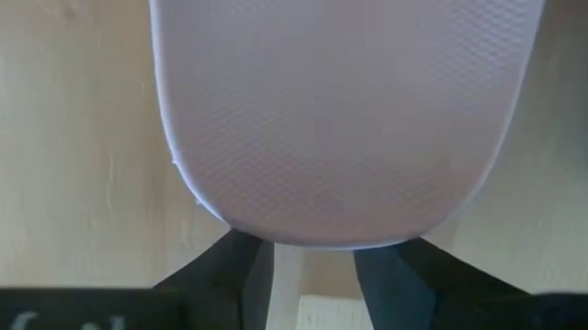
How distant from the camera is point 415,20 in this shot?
0.07m

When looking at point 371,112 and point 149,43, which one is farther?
point 149,43

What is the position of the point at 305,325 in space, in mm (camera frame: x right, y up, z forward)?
(4, -57, 121)

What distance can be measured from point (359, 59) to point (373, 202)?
3.0cm

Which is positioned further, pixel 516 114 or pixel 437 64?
pixel 516 114

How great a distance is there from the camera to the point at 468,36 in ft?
0.23

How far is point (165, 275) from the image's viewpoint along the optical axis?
0.382ft

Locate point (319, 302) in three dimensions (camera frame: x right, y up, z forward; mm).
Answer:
(9, -48, 119)

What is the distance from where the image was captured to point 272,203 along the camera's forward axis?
0.243 feet

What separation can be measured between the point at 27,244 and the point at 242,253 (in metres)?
0.09

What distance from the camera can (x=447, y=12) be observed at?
0.224ft

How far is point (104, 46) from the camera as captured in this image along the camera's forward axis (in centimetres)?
10.0

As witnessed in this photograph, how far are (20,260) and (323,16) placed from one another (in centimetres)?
12.8

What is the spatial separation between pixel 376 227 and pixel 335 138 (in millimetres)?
21

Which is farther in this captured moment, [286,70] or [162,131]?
[162,131]

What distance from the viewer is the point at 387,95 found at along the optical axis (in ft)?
0.23

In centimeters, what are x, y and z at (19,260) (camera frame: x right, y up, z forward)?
(-9.6, -3.3, 11.5)

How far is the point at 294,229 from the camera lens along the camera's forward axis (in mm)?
75

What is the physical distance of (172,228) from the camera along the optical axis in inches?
4.43

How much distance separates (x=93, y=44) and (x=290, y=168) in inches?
2.91
